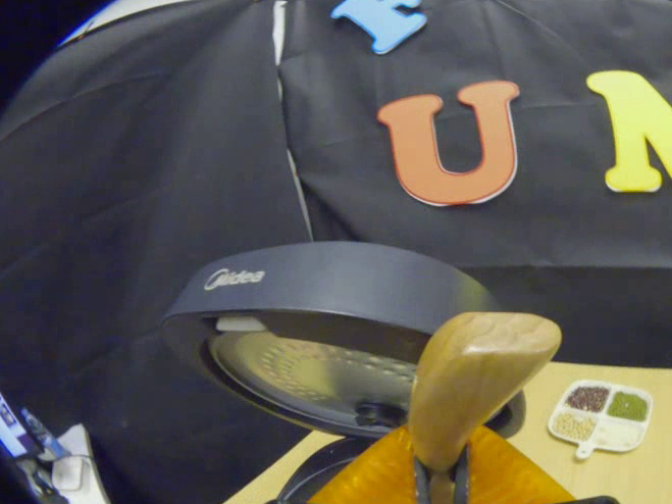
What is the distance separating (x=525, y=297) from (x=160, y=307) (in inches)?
39.43

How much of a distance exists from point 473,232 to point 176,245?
2.814 feet

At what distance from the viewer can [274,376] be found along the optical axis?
8.95 inches

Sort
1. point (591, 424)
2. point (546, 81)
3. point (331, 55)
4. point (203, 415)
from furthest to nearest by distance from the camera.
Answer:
point (203, 415) → point (331, 55) → point (546, 81) → point (591, 424)

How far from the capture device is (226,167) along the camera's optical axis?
2.899 feet

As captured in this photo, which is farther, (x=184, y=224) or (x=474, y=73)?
(x=184, y=224)

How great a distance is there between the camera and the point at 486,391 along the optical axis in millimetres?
72

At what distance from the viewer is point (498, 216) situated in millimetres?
603

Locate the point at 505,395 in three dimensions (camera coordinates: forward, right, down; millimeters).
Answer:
(71, 44, 44)

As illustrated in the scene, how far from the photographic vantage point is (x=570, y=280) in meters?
0.53

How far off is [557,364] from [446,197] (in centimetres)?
45.3

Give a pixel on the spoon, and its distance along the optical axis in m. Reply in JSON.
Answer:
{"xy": [479, 376], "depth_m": 0.071}

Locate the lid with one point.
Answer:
(320,322)

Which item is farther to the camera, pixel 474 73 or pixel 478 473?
pixel 474 73

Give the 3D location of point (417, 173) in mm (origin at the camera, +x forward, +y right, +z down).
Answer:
(662, 162, -189)

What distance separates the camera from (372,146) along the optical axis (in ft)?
2.27

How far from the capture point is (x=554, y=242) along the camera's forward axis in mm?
546

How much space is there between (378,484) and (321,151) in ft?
2.48

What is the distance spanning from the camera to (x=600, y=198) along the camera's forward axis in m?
0.47
